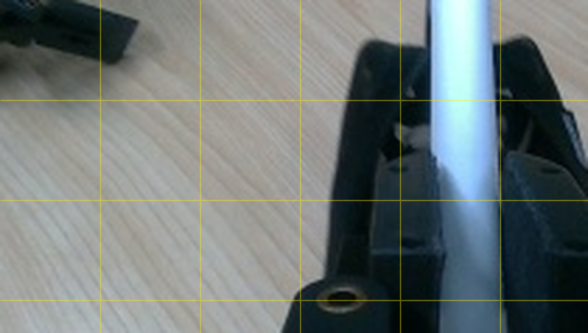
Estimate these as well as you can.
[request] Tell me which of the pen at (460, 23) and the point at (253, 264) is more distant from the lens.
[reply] the point at (253, 264)
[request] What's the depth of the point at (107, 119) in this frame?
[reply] 11.7 in
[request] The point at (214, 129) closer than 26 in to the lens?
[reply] yes
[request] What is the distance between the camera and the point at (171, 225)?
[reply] 10.0 in
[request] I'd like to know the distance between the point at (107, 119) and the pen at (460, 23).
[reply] 8.3 in
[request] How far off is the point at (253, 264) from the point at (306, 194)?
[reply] 1.4 in
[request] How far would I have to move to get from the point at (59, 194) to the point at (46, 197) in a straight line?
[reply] 0.2 in
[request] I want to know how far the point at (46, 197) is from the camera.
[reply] 10.9 in
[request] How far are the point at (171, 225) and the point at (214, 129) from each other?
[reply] 1.9 in
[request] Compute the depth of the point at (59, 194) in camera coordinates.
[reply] 10.8 in
